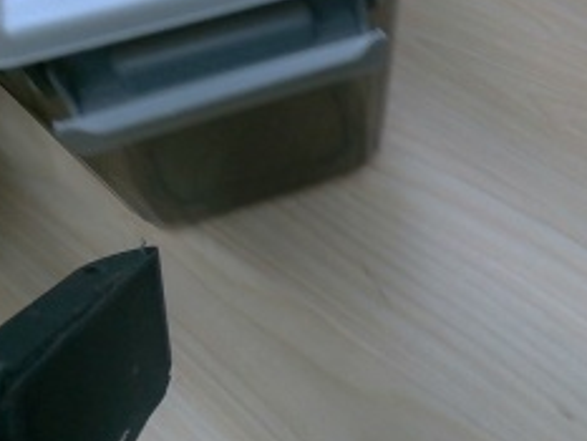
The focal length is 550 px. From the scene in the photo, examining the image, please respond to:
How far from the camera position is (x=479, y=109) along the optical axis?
0.903 feet

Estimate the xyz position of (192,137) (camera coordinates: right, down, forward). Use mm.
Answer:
(-35, -29, 201)

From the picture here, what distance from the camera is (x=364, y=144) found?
9.75 inches

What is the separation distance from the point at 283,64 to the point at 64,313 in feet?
0.33

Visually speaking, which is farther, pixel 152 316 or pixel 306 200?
pixel 306 200

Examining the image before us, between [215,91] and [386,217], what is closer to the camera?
[215,91]

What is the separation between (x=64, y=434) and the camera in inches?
2.56

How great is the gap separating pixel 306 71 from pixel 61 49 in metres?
0.06

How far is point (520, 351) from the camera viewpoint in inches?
8.16

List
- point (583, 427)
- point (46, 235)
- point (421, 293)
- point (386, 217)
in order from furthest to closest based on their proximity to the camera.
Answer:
point (46, 235), point (386, 217), point (421, 293), point (583, 427)

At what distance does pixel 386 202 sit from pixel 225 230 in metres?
0.08

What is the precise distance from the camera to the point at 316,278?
0.24 metres

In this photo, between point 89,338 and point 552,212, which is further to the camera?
point 552,212

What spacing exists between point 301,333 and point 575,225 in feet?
0.43

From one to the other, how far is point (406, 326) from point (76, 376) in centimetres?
17.2

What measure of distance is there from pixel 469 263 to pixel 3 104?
0.27 metres

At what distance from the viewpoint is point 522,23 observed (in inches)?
11.98

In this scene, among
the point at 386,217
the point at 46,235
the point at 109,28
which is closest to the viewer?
the point at 109,28

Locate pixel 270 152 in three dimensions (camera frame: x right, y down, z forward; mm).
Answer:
(-8, -28, 227)

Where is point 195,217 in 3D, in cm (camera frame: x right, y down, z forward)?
(-4.4, -0.1, 26.2)

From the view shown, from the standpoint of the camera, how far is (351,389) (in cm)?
21.1

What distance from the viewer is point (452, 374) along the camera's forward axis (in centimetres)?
20.7

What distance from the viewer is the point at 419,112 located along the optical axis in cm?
27.9
